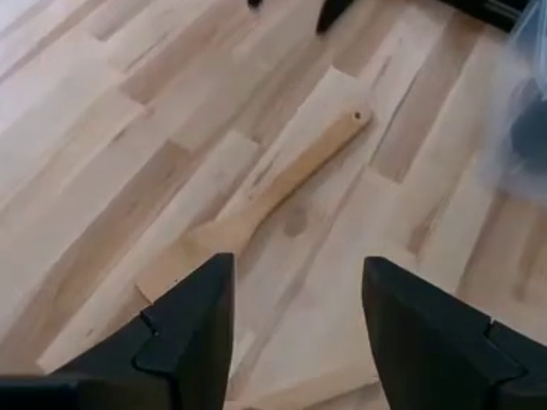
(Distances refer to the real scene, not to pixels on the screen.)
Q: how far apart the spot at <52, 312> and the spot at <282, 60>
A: 36.1 centimetres
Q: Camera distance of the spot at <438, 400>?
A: 7.3 centimetres
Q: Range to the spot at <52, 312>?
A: 38.5 centimetres
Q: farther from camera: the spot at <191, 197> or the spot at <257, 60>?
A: The spot at <257, 60>
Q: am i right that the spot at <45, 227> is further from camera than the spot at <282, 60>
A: No
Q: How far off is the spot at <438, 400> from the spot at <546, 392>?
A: 2.5 centimetres
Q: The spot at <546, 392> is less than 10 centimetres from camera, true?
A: Yes
